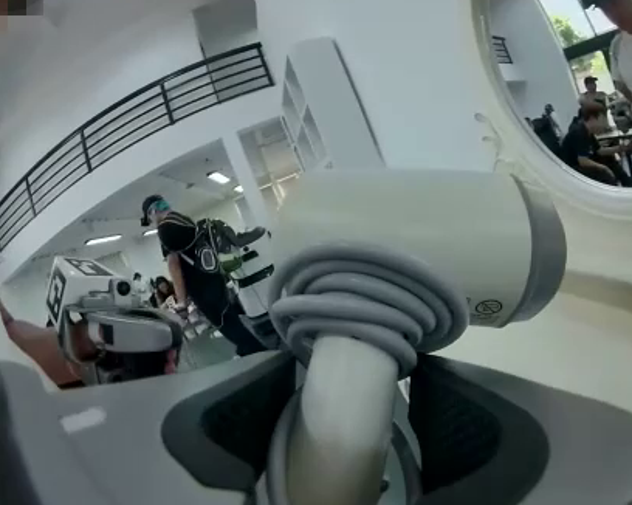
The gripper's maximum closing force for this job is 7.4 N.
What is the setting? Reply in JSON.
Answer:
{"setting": "indoor room with white walls and an upper level with a black railing"}
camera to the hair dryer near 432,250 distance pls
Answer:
~75 millimetres
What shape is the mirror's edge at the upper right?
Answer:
The mirror's edge is curved and rounded.
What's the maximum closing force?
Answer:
The maximum closing force is 7.4 N.
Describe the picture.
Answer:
A pale hair dryer with a grey cord wrapped around its handle is held up close between dark gripper pads, with people, a mirror and a balcony railing in a white room behind it.
